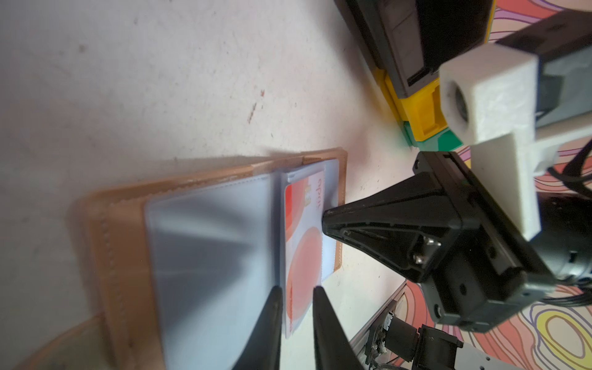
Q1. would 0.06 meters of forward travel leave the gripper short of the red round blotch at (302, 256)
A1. no

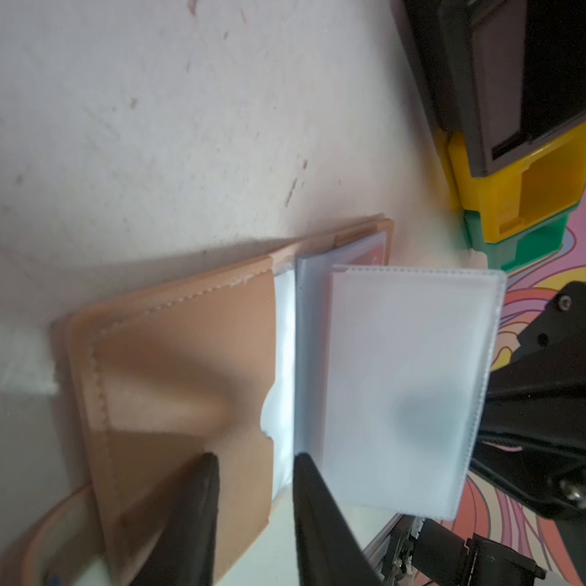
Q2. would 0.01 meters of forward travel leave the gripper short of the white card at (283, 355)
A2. yes

